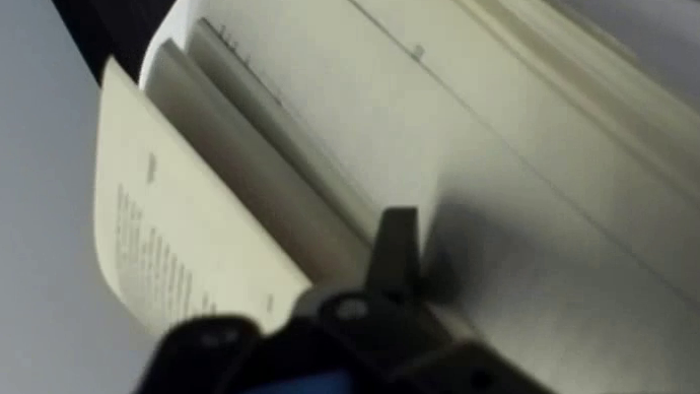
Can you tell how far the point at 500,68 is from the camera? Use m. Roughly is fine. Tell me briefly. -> Relative to the camera, the point at 500,68 sits at a depth of 0.15 m.
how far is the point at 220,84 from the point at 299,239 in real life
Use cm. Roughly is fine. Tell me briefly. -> The point at 299,239 and the point at 220,84 are 6 cm apart.
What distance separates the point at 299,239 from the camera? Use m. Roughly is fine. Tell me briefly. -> The estimated depth of the point at 299,239 from the camera is 0.18 m.
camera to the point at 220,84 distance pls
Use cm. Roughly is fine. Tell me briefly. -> The z-distance from the camera to the point at 220,84 is 22 cm.
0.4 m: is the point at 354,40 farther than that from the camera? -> No.
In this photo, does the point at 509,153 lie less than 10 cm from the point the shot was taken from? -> No.
